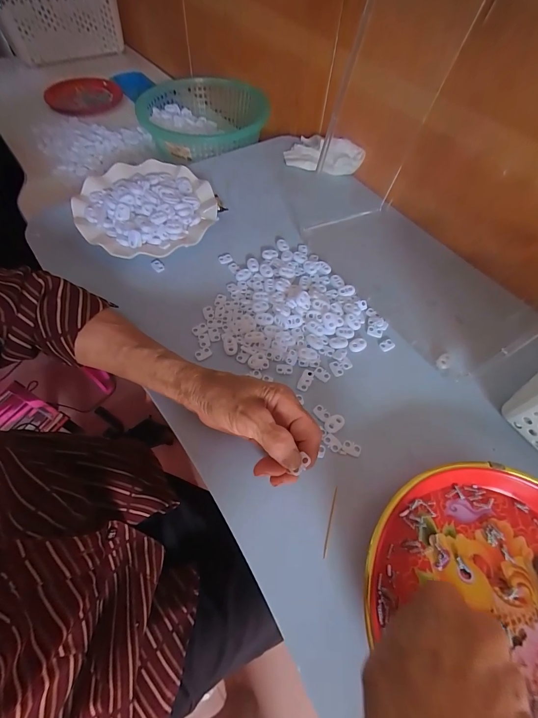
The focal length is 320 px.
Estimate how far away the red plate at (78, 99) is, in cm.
76.2
